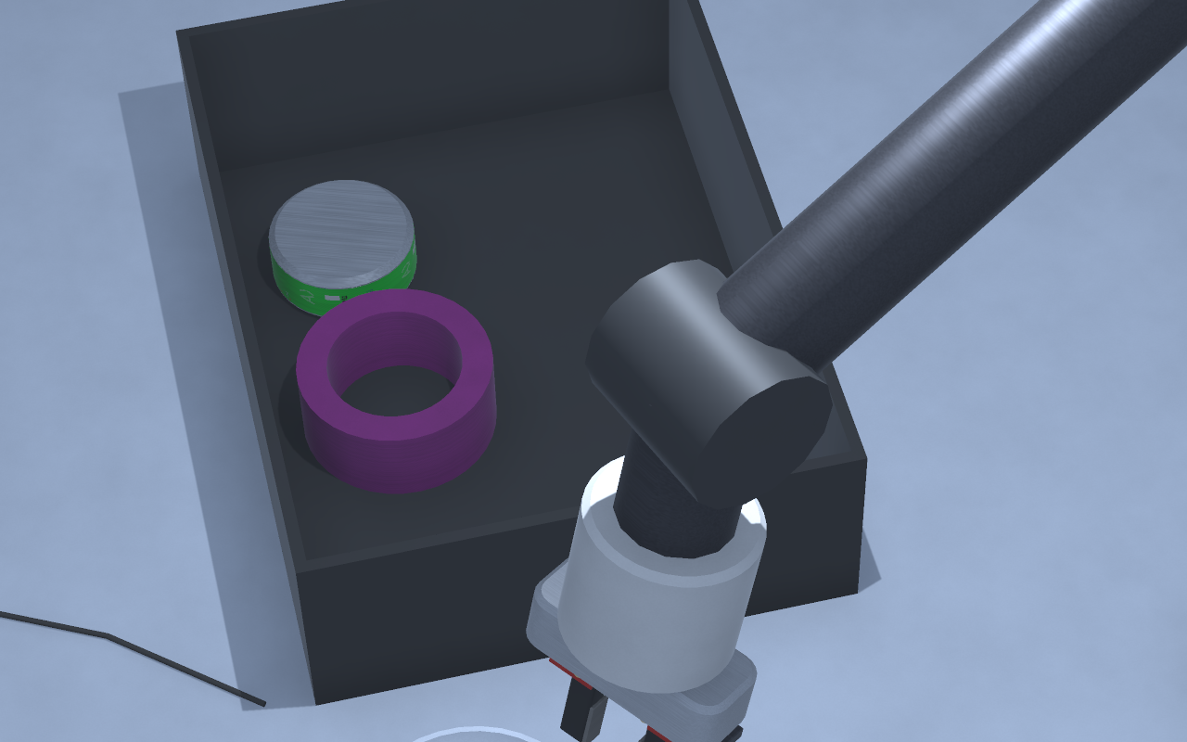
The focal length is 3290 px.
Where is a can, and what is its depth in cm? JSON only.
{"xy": [341, 244], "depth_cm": 191.0}
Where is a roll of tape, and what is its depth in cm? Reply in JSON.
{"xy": [388, 342], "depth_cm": 187.9}
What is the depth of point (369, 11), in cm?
192.3
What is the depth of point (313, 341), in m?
1.846
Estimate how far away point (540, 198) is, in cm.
197.7
